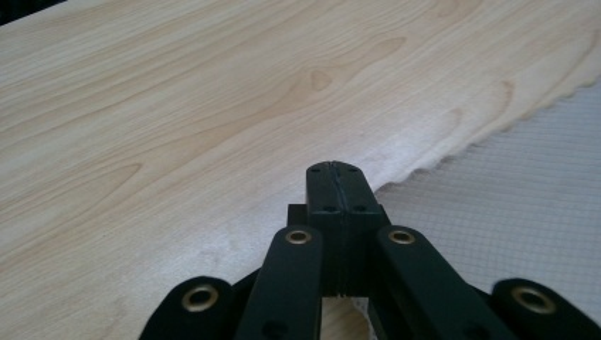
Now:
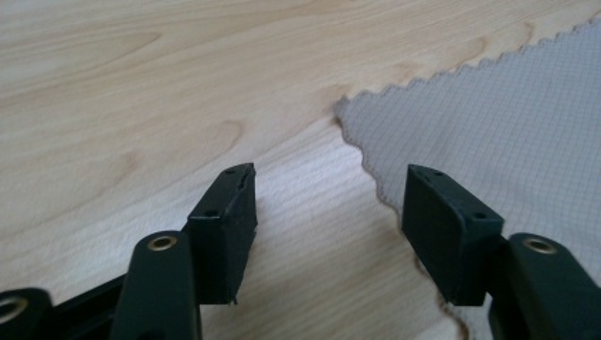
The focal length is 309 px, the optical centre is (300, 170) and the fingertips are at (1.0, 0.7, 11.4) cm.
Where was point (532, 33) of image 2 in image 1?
[512, 93]
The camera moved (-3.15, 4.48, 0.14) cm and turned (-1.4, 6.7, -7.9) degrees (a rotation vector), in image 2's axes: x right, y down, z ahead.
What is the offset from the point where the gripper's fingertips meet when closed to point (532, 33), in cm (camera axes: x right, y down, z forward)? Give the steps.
Same point in image 1: (512, 93)
Lens distortion: small
Without the rotation = (512, 93) rotated by (1.4, -6.7, 7.9) degrees = (472, 116)
Shift in y = 116 - 33 = 83 px
Pixels from centre = 116 - 170 = -54 px
Depth = (focal length * move down - pixels from centre * move ahead) / shift = (309 * 4.48 - (-54) * 0.14) / 83 = (1384.32 - (-7.56)) / 83 = 1391.88 / 83 = 16.8 cm
Right of the camera ≈ 12.8 cm
Down from the camera ≈ -7.5 cm
Offset = (right, down, depth) - fingertips = (12.8, -7.5, 16.8) - (1.0, 0.7, 11.4) = (11.8, -8.2, 5.4) cm
If I closed now, would that point be between the fingertips? no
